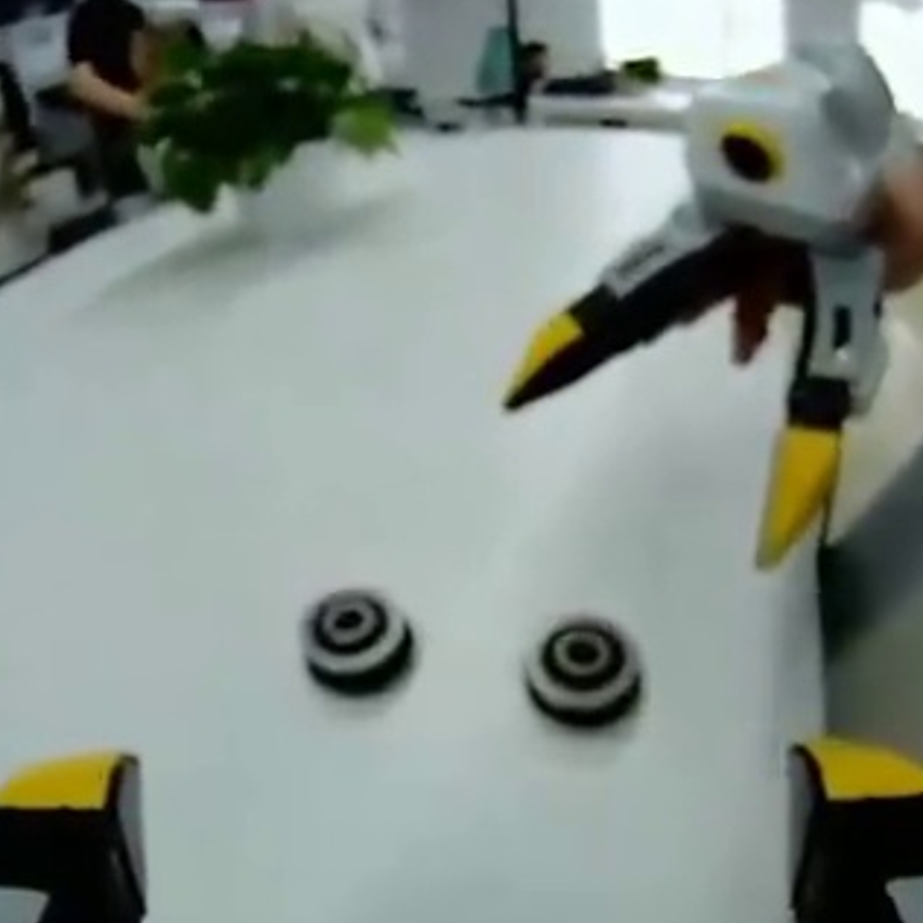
estimated width of the small metal wheel at pixel column 354, row 635 ... 4 cm
camera proximity the potted plant at pixel column 238, row 109 vs the small metal wheel at pixel column 354, row 635 ... the small metal wheel
